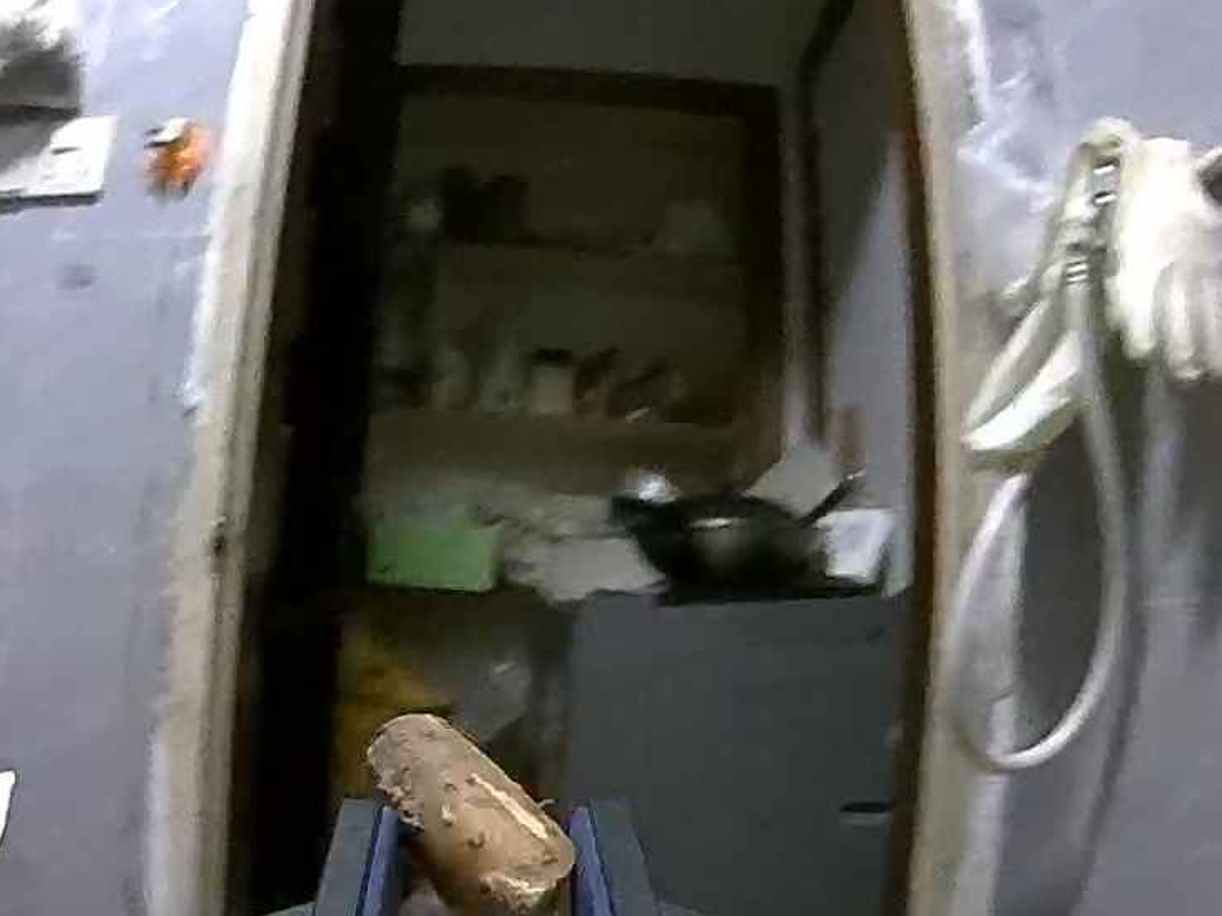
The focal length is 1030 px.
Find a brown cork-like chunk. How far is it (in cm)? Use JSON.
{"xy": [492, 853], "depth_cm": 11.4}
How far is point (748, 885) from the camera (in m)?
1.208
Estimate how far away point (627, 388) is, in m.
2.187
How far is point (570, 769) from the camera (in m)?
1.215
